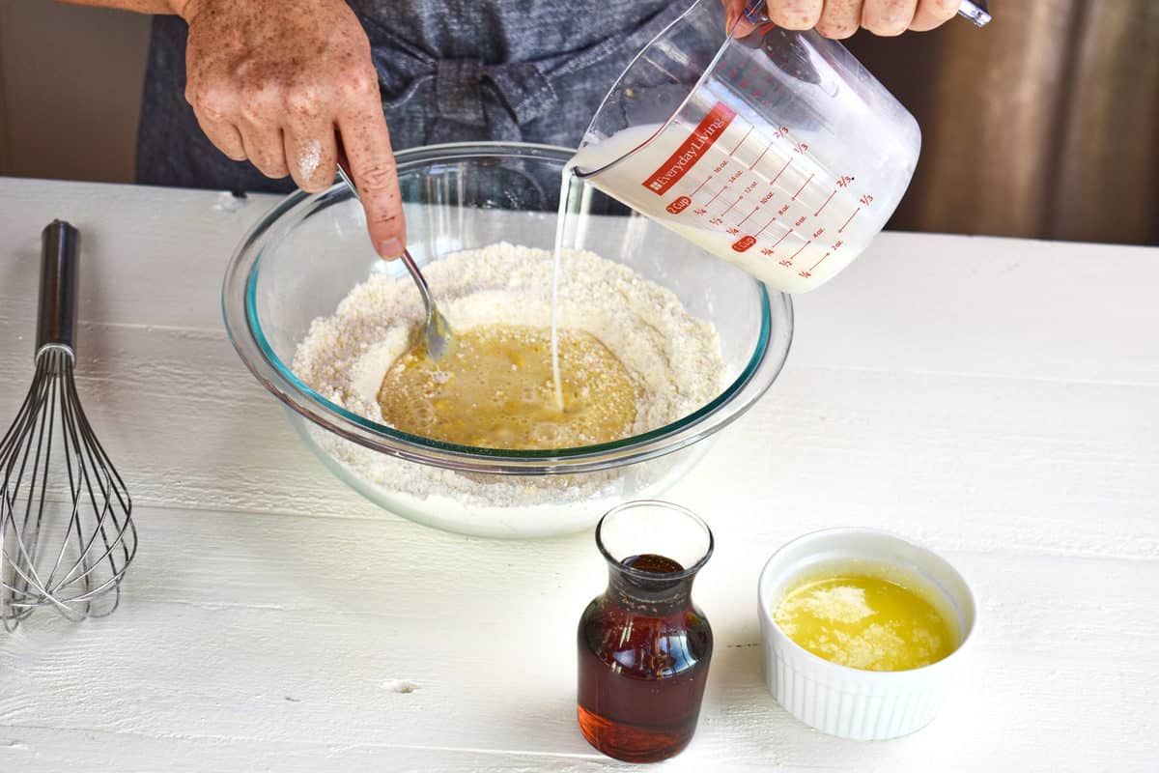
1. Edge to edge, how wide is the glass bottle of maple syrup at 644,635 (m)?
roughly 0.053 metres
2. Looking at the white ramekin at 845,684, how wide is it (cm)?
roughly 8.8 centimetres
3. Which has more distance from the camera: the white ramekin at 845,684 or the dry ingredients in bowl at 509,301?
the dry ingredients in bowl
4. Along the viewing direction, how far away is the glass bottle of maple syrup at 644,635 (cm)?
roughly 70.7 centimetres
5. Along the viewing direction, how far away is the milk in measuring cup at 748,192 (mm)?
roughly 755 millimetres
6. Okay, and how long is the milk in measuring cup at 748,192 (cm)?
roughly 13.3 centimetres
